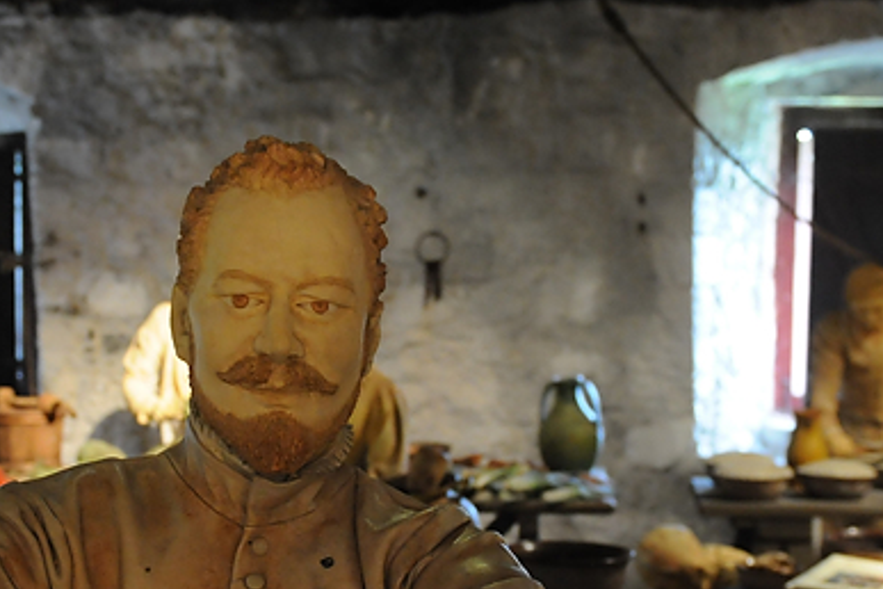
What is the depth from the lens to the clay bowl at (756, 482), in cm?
555.1
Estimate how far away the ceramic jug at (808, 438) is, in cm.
610.0
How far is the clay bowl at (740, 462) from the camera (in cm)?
569.3
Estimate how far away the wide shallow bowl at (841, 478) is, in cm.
546.5
